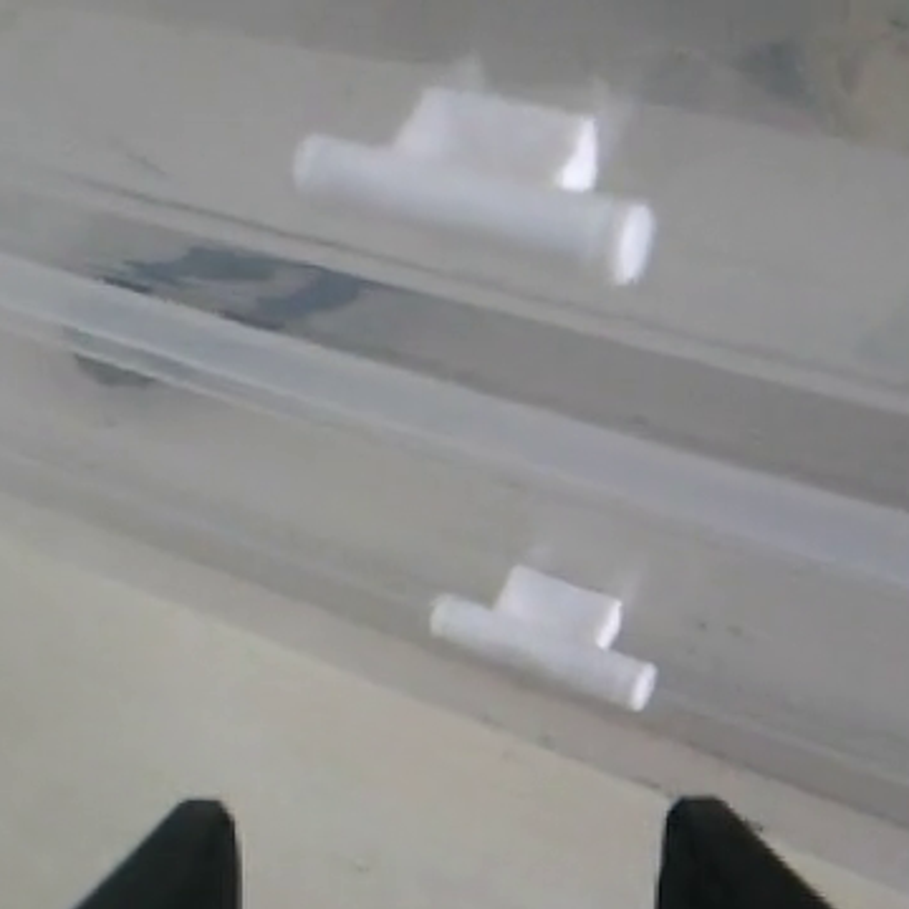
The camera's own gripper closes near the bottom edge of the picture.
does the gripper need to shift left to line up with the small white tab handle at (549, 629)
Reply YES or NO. NO
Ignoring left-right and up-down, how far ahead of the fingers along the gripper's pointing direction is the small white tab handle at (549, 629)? 4.3cm
